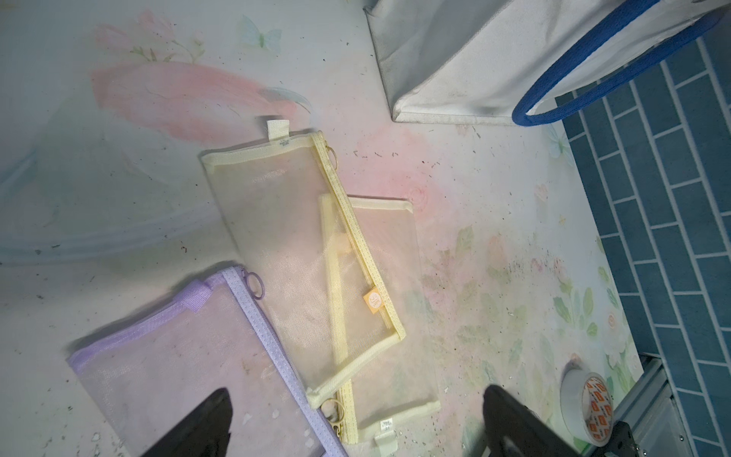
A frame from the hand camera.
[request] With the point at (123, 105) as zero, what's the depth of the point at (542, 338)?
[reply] Approximately 17.9 cm.
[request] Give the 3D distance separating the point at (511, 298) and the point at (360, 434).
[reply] Estimated: 27.4 cm.
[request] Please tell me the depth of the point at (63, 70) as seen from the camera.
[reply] It's about 19.9 cm away.
